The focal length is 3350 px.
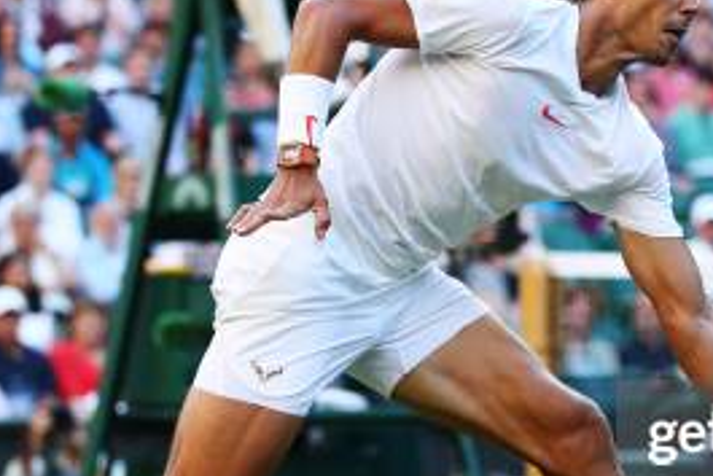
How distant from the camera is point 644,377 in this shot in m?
17.8

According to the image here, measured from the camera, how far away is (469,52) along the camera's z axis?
29.9 feet

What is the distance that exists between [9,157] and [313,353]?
13982 mm

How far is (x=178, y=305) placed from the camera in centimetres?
1790

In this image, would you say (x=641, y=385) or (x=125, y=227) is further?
(x=125, y=227)

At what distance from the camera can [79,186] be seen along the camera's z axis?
23.0 m

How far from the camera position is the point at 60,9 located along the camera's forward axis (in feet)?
79.3

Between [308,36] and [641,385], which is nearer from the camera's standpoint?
[308,36]

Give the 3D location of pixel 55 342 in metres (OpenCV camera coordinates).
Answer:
(-1.91, 0.67, 21.29)

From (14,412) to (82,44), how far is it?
4347 mm

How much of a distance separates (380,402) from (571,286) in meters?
1.24

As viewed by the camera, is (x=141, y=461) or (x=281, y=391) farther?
(x=141, y=461)

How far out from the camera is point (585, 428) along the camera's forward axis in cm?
940

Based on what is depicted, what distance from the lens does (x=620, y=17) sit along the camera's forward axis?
9270 millimetres

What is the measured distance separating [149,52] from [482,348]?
46.7ft

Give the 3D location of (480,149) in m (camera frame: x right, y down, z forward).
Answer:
(0.34, -0.24, 9.18)

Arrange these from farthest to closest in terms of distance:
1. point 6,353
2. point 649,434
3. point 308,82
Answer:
1. point 6,353
2. point 649,434
3. point 308,82

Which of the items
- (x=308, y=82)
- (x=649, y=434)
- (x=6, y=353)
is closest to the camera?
(x=308, y=82)

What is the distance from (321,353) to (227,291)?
31cm

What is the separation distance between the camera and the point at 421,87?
925 centimetres

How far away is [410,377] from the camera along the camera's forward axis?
9.47 m

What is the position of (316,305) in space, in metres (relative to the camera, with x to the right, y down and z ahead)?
(-0.11, 0.18, 9.13)

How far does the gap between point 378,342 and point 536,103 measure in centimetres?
82
